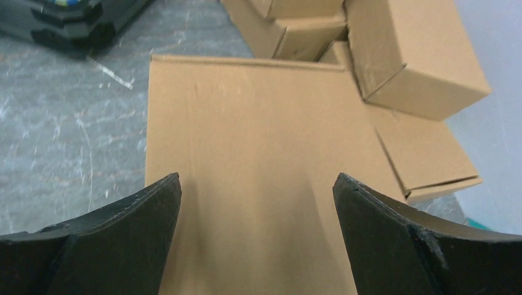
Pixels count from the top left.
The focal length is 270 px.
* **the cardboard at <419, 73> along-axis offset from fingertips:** 9.9 centimetres
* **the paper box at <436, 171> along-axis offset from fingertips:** 5.0 centimetres
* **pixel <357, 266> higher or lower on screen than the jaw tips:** Lower
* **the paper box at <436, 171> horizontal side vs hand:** Right
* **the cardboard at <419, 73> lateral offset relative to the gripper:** 12.9 centimetres right
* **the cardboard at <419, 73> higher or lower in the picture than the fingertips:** Higher
